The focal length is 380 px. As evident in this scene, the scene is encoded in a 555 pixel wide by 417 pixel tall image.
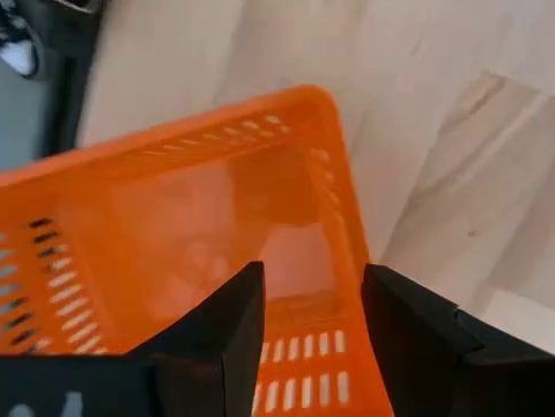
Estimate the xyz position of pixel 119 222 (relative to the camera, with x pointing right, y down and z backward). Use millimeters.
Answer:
(-76, 7, -179)

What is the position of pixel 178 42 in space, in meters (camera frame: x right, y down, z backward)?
(-0.041, -0.070, -0.156)

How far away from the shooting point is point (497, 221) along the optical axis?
0.154 metres

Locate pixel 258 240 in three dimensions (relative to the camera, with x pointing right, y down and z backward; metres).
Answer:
(-0.009, 0.015, -0.171)

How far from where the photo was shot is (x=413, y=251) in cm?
16.2

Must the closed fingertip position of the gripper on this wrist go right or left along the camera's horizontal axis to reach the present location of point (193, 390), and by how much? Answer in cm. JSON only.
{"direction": "left", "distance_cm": 2.2}

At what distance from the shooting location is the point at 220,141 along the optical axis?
133 mm

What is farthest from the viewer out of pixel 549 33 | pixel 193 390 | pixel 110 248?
pixel 110 248

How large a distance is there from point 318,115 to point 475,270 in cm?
10.7

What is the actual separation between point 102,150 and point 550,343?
0.196 m

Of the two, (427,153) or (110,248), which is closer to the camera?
(427,153)

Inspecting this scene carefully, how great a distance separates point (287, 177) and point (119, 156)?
7.1cm

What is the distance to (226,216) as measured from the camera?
6.73 inches

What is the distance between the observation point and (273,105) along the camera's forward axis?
0.100 metres

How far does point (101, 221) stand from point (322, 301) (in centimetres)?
11.2

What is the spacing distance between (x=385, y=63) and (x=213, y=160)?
0.267 ft

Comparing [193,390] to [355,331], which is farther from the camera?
[355,331]

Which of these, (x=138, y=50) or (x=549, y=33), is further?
(x=138, y=50)

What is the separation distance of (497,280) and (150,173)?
0.160 meters

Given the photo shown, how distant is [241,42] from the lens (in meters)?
0.153

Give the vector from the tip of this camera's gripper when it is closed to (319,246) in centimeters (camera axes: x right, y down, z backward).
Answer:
(0.7, -0.2, -5.9)

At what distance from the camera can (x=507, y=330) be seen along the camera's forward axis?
16.4 cm

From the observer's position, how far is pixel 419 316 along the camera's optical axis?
7.2 cm

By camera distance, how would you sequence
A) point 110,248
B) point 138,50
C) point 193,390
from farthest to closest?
1. point 110,248
2. point 138,50
3. point 193,390

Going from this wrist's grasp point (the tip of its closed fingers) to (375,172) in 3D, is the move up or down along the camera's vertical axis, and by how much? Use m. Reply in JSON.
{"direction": "up", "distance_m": 0.034}

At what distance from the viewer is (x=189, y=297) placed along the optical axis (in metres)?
0.184

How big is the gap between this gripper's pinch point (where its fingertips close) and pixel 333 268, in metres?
0.062
